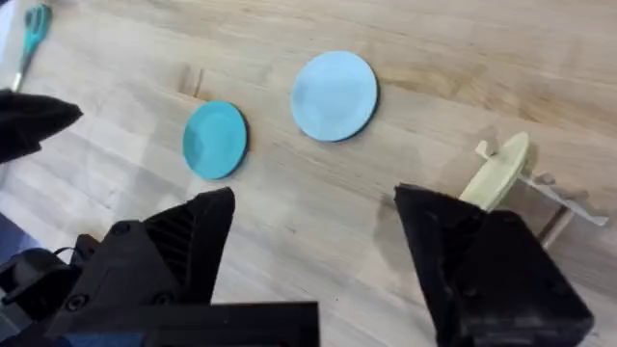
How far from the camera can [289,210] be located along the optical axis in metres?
0.461

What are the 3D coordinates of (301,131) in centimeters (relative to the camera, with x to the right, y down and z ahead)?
(-1.5, -4.8, 46.3)

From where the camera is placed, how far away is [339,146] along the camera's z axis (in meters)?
0.439

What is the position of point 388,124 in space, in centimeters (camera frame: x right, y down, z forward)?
(9.0, -5.1, 41.5)

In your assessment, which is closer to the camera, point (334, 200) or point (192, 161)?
point (334, 200)

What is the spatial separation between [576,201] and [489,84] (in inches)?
5.59

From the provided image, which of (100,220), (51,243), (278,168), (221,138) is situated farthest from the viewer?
(51,243)

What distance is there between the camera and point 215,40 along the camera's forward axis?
0.536m

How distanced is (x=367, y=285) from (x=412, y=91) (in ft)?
0.762

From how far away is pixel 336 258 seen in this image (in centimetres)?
42.9

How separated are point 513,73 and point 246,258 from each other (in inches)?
15.38

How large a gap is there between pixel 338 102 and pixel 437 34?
0.135 m

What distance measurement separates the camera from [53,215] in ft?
2.187

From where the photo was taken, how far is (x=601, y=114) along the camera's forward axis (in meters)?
0.333

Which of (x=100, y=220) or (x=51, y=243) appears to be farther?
(x=51, y=243)

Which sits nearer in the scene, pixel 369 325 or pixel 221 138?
pixel 369 325

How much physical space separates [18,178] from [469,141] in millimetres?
847

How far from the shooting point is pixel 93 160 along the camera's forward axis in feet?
2.072

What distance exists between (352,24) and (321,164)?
18.1 cm

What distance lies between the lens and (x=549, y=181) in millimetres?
340

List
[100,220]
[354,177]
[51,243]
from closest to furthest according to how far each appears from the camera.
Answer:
[354,177] < [100,220] < [51,243]

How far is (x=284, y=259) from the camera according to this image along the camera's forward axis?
1.504ft

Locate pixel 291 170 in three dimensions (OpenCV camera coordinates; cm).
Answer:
(-2.8, 0.2, 46.4)
